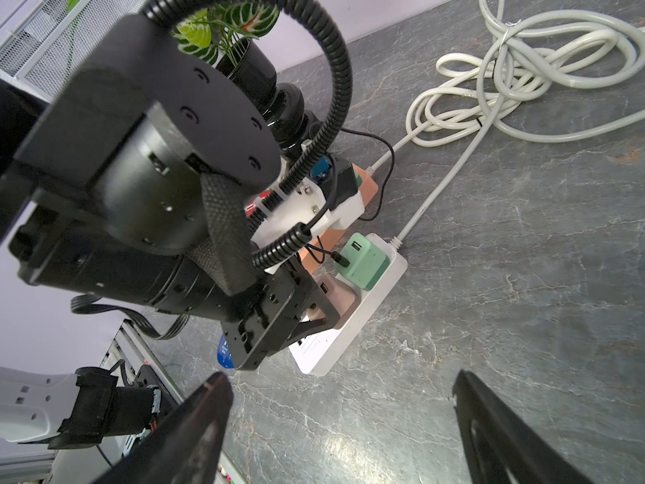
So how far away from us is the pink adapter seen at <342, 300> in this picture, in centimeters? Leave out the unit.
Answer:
25.6
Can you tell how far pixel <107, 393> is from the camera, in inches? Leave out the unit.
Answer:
16.7
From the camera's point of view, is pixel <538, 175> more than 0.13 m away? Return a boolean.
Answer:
true
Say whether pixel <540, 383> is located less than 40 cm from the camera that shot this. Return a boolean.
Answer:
true
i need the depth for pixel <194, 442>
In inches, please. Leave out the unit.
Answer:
3.2
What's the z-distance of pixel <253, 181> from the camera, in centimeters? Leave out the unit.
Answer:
9.8
